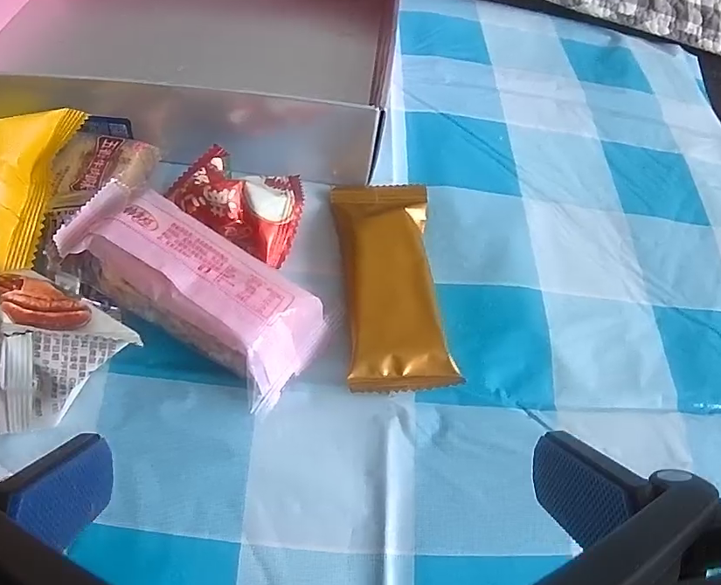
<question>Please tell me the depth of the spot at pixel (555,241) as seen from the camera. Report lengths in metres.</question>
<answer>I'd say 0.292 m.</answer>
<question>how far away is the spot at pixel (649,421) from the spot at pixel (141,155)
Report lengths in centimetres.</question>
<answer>Just about 24.1 cm.</answer>
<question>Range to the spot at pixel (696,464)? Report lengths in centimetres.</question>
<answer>23.0 cm.</answer>
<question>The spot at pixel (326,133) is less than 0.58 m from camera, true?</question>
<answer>yes</answer>
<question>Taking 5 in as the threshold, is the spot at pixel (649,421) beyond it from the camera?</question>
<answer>yes</answer>
